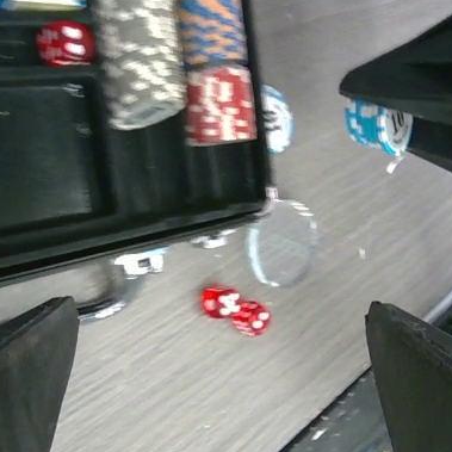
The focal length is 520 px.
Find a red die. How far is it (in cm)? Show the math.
Position in the image: (66, 41)
Edges: (37, 42), (93, 42)
Size in pixels = 93 - 37 = 56 px
Real size ≈ 2.6 cm
Depth = focal length * real size / size in pixels = 520 * 2.6 / 56 = 24.1 cm
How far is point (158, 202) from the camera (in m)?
0.288
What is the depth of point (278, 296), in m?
0.373
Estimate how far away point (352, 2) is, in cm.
41.1
